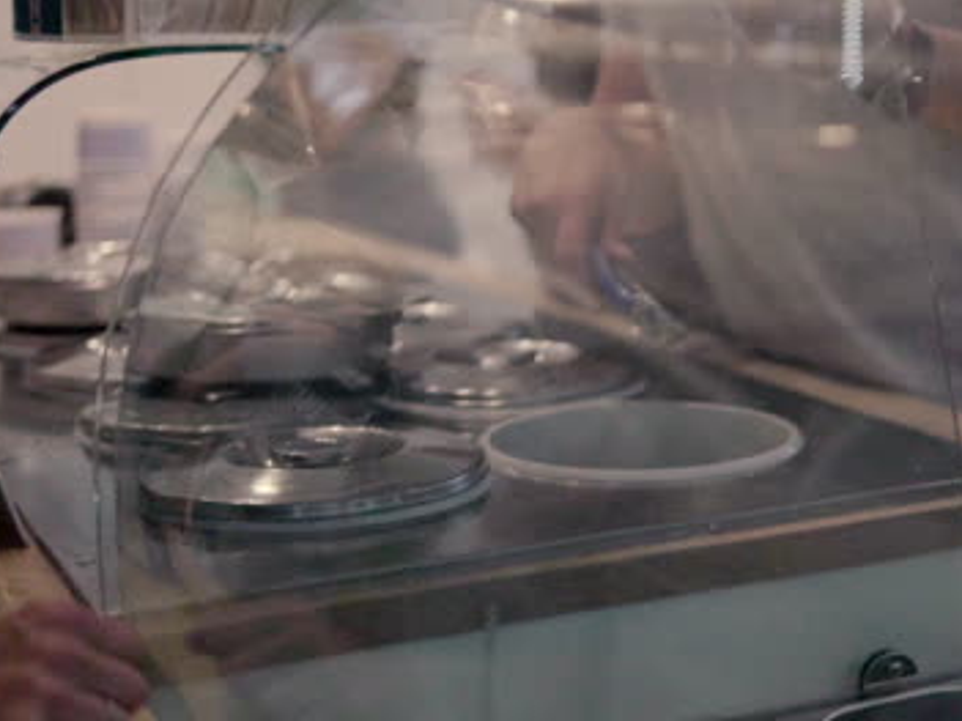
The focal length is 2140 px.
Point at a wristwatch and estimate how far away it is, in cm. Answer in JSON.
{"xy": [900, 72], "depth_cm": 150.9}
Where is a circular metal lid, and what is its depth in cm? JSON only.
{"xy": [319, 481], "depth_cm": 140.7}
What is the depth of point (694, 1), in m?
1.59
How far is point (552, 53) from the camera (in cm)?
159.6
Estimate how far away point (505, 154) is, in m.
1.61
